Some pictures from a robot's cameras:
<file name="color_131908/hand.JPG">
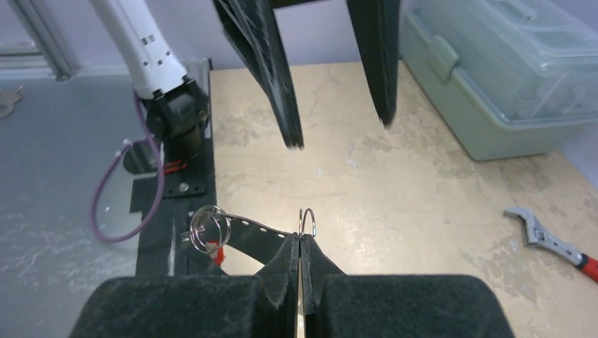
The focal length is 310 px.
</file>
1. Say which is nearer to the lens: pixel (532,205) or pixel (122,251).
pixel (122,251)
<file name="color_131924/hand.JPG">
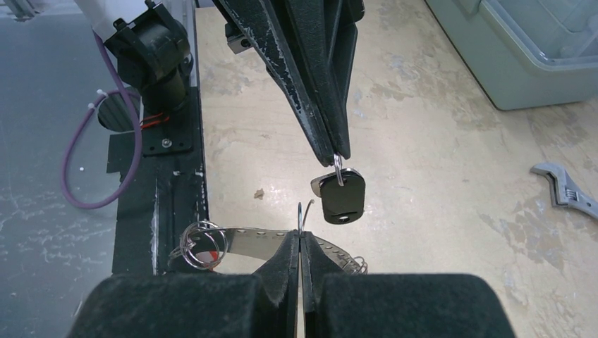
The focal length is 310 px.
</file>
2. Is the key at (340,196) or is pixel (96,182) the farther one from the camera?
pixel (96,182)
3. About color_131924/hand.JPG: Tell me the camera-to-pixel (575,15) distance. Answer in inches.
14.9 inches
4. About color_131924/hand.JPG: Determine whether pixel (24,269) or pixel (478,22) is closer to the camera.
pixel (24,269)
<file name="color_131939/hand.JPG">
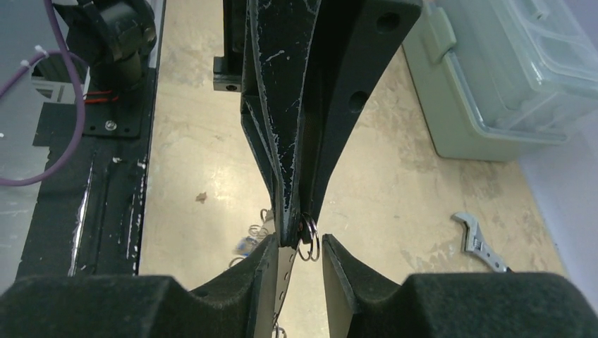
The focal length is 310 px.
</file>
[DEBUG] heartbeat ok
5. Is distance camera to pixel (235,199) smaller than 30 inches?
yep
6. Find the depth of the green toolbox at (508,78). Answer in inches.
17.3 inches
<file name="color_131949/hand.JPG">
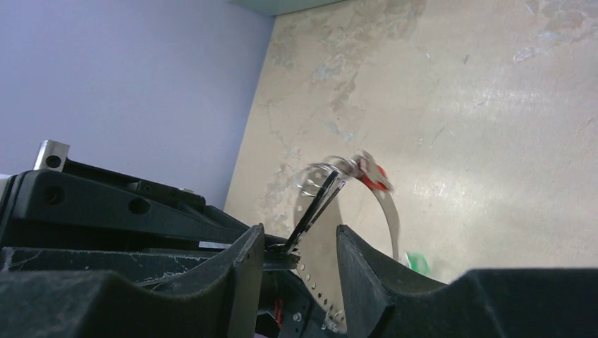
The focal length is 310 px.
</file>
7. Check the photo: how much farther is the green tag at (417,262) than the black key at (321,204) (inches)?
8.8 inches
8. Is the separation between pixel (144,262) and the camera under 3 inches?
nope
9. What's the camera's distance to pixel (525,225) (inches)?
11.8 inches
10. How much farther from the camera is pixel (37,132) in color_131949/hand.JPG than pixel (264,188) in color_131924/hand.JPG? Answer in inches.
3.8 inches
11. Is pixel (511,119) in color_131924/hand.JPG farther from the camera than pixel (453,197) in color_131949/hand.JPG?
yep
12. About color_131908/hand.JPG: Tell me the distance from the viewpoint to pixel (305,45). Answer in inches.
29.5 inches
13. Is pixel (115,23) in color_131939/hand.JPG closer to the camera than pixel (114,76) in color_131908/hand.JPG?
yep
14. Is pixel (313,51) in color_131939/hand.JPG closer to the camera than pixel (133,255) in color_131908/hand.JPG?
yep
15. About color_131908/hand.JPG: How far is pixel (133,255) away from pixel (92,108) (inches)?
13.8 inches
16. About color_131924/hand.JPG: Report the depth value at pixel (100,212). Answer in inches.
15.3 inches
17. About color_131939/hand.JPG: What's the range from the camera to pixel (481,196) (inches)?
22.4 inches
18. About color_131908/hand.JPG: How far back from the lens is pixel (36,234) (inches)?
17.2 inches
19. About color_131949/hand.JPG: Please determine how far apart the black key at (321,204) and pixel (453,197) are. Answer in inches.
10.3 inches
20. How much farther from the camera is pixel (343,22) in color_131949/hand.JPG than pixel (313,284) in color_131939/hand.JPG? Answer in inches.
5.3 inches
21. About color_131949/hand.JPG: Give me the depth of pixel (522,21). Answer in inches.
13.1 inches
